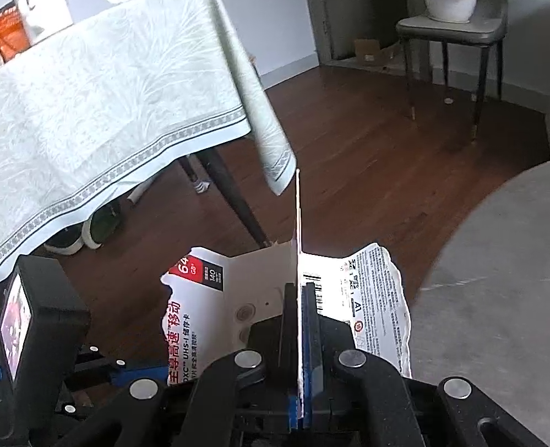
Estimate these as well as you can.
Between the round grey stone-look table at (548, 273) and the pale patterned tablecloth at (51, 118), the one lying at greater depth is the pale patterned tablecloth.
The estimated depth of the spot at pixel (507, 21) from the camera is 1037 millimeters.
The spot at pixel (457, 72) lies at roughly 1431 millimeters from the camera.
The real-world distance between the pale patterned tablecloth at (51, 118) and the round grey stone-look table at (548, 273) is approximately 578 millimeters.
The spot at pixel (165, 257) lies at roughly 1062 millimeters from the camera.
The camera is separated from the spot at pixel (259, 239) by 852 millimeters.
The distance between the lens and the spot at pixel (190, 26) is 452 millimeters.
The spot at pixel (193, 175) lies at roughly 1219 millimeters from the camera.
